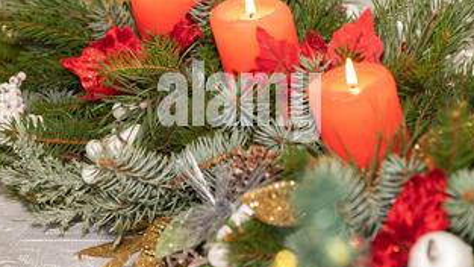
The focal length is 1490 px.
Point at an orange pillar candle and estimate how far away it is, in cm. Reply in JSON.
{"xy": [356, 111], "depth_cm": 94.6}
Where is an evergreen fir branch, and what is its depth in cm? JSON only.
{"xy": [436, 35], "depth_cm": 104.1}
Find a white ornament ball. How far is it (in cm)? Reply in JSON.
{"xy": [441, 263], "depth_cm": 89.0}
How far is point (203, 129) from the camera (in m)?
1.05
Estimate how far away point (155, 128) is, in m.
1.07
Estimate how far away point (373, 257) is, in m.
0.92
